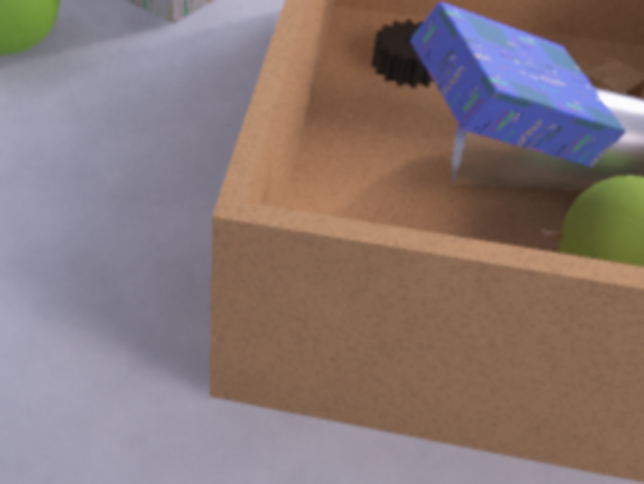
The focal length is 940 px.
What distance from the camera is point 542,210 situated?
56.6cm

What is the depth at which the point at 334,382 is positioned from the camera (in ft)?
1.411

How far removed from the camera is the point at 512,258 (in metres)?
0.368

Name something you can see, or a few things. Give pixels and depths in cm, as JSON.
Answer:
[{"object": "box", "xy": [514, 86], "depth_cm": 44.3}]

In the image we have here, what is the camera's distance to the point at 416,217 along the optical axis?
0.552 m

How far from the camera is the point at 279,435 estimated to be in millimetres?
442

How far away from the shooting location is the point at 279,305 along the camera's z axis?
39.9 cm

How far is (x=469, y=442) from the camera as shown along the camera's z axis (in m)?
0.445

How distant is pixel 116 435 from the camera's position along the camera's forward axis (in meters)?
0.432
